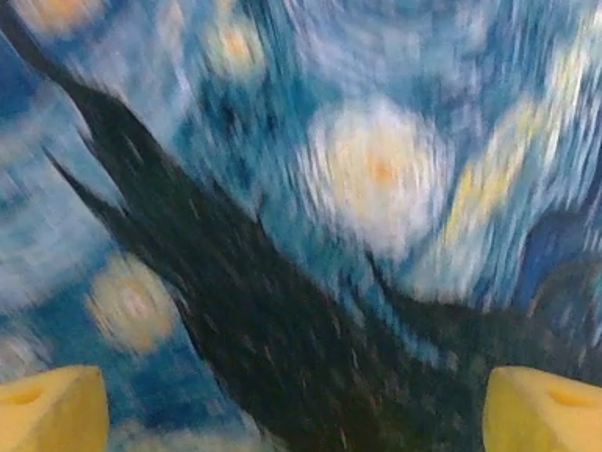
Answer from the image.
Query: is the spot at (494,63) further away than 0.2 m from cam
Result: no
